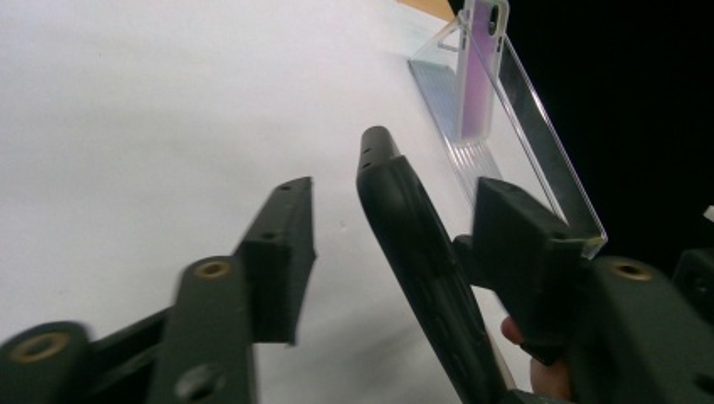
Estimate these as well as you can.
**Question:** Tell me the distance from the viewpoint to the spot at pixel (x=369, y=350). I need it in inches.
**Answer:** Around 8.9 inches.

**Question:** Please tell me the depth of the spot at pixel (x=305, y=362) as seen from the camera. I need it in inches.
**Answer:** About 7.8 inches from the camera.

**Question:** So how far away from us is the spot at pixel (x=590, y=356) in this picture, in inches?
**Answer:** 2.8 inches.

